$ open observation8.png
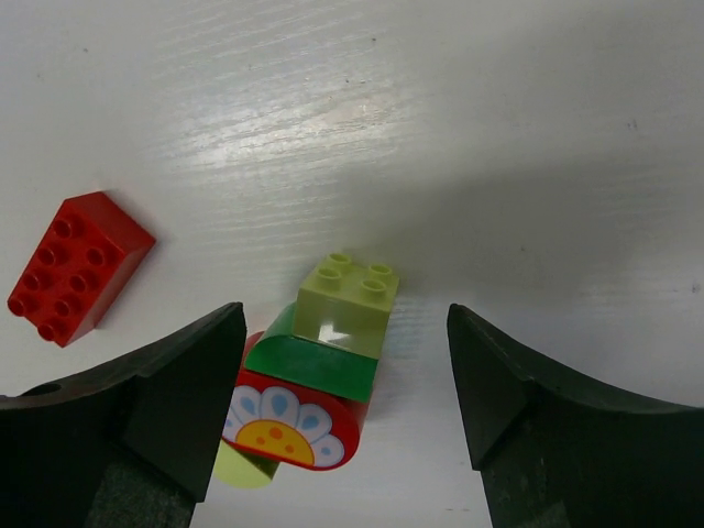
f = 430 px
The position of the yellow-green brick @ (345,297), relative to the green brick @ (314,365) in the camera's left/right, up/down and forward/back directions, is 1.1 cm right, 2.5 cm up and 0.9 cm back.
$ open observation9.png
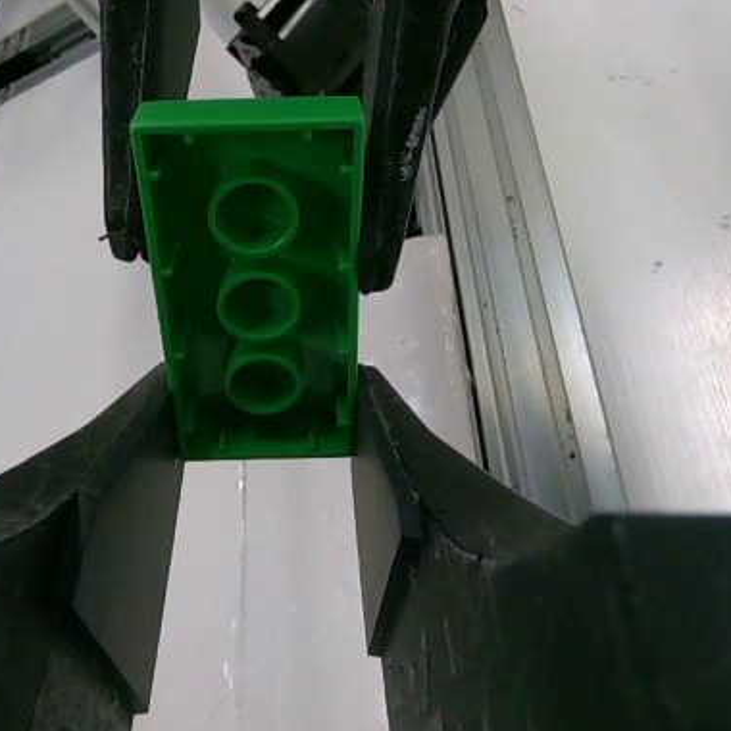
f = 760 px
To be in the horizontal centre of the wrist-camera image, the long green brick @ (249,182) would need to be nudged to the right.
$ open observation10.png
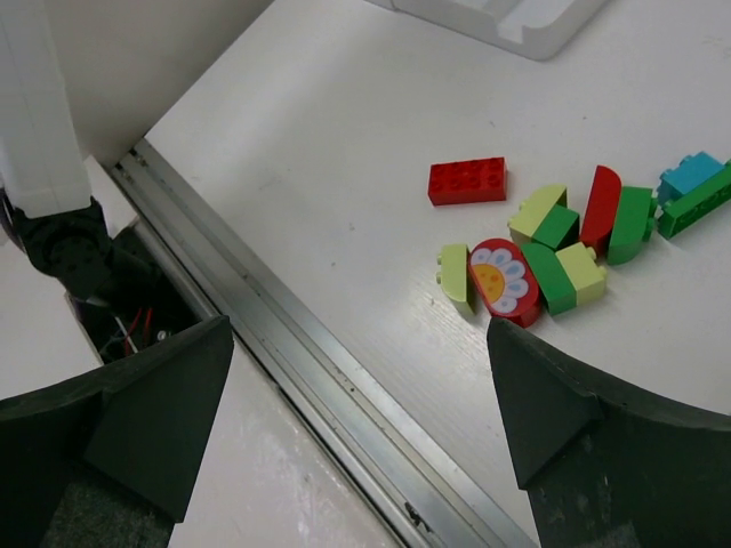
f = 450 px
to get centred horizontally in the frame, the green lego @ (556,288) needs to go left.
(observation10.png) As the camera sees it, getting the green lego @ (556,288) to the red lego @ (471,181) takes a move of 4.2 cm left, 8.5 cm up and 7.3 cm forward.
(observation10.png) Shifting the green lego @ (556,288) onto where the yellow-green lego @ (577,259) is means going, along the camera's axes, 1.5 cm right, 1.9 cm up and 0.3 cm forward.
